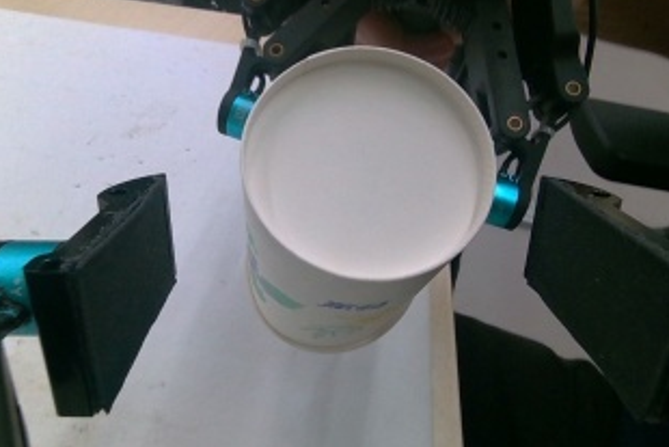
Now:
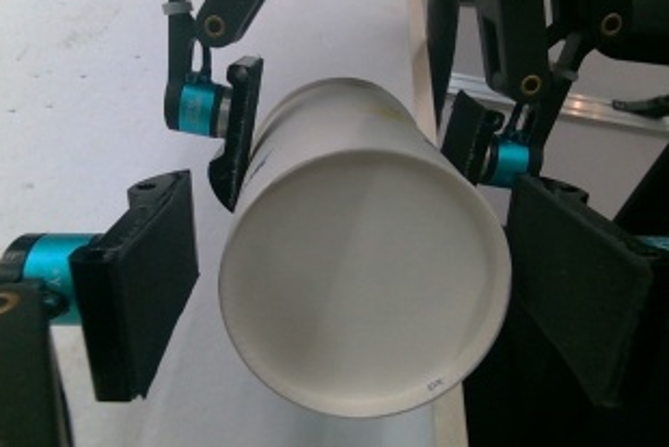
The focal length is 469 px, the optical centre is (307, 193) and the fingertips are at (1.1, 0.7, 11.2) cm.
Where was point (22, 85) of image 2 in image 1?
[88, 165]
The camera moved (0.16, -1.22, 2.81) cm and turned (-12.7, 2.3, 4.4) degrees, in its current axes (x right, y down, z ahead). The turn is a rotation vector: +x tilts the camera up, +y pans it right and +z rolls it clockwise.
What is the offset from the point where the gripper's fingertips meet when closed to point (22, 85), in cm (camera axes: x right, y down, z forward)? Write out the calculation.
Same point in image 1: (88, 165)
Lens distortion: small
With the camera's turn undone = (88, 165) rotated by (12.7, -2.3, -4.4) degrees = (51, 75)
Shift in x = 51 − 22 = 29 px
Pixels from centre = 51 − 307 = -256 px
Depth = (focal length × move right − pixels from centre × move ahead) / shift = (469 × 0.16 − (-256) × 2.81) / 29 = (75.04 − (-719.36)) / 29 = 794.4 / 29 = 27.4 cm
Right of the camera ≈ -16.8 cm
Down from the camera ≈ -6.4 cm
From the fingertips = (right, down, depth) − fingertips = (-16.8, -6.4, 27.4) − (1.1, 0.7, 11.2) = (-17.9, -7.1, 16.2) cm
Between the fingers? no
